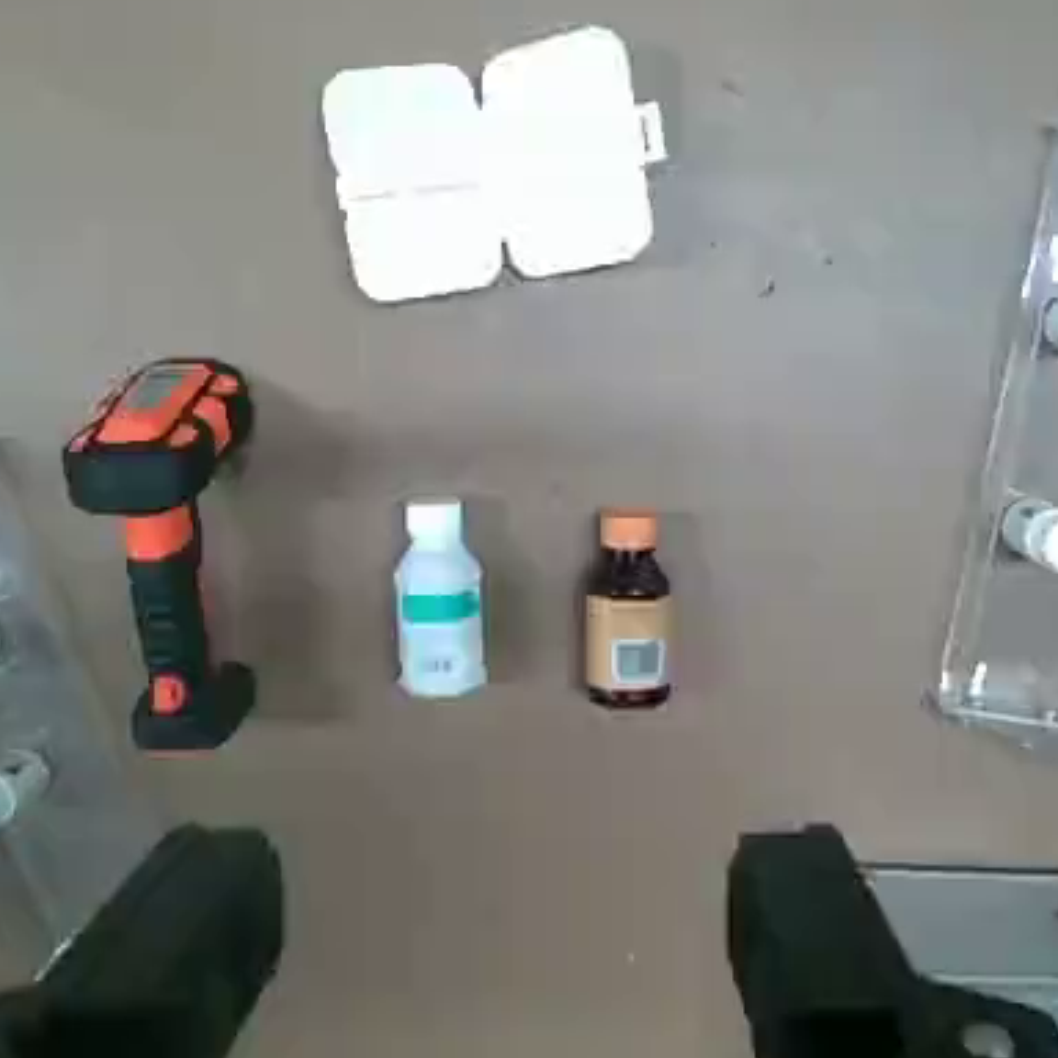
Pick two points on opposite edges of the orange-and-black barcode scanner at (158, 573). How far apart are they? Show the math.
Actual size ≈ 19.6 cm
Opposite edges: (156, 362), (160, 750)
Apparent size = sqrt((160 - 156)^2 + (750 - 362)^2) = 388 px
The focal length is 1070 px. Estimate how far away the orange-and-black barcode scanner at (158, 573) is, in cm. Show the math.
Distance from the camera = focal length * actual size / apparent size = 1070 * 19.6 / 388 = 54.1 cm
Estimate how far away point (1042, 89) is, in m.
0.52
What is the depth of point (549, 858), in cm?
60.4
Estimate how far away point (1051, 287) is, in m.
0.54
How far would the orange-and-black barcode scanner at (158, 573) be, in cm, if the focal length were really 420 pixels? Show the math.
Distance from the camera = focal length * actual size / apparent size = 420 * 19.6 / 388 = 21.2 cm
